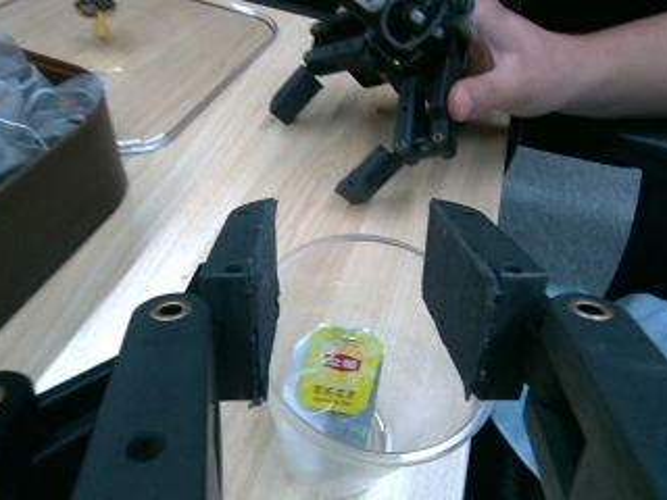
Q1. On screen, is the cup positioned down or up compared with the small yellow packet?
A1. Down

Q2. Quick check: is the small yellow packet narrow enough for fingers that open to 60 mm? (Y/N)
A2. Y

Q3. If a person carried the small yellow packet to the cup, would they be moving it farther from the camera or closer to the camera?
A3. Closer

